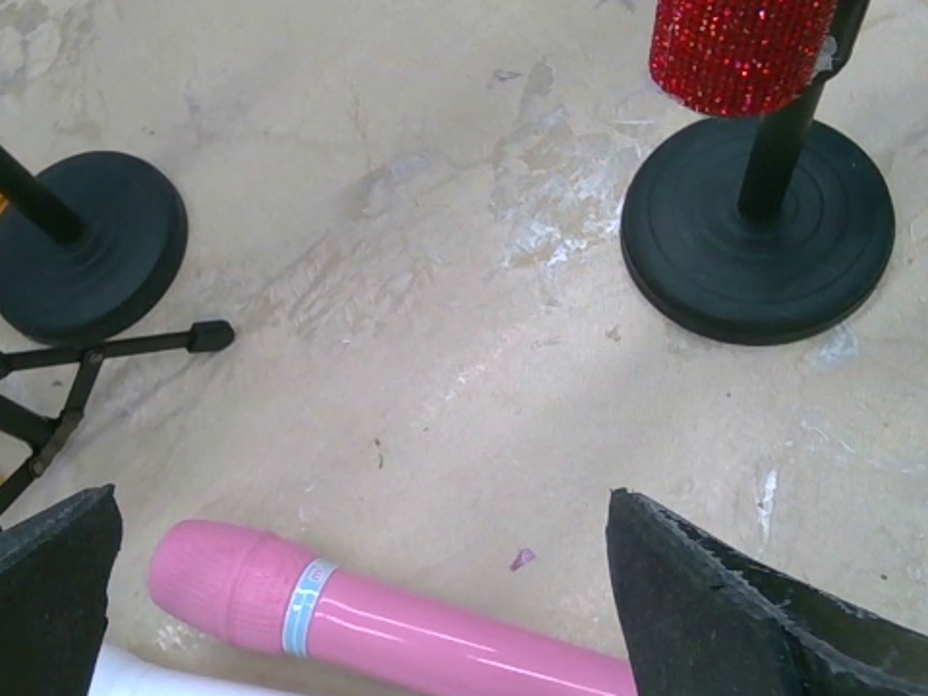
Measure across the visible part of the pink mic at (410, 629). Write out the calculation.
Actual span ≈ 3.2 cm
Edges: (394, 685), (420, 596)
Span in the image = sqrt((420 - 394)^2 + (685 - 596)^2) = 93 px
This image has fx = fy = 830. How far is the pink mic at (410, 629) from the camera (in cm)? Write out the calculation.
Distance from the camera = focal length * actual span / span in the image = 830 * 3.2 / 93 = 28.6 cm
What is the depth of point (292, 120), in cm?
44.0
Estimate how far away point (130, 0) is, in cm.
50.3
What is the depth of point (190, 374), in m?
0.397
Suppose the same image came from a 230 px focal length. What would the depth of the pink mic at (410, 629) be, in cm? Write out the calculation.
Distance from the camera = focal length * actual span / span in the image = 230 * 3.2 / 93 = 7.9 cm
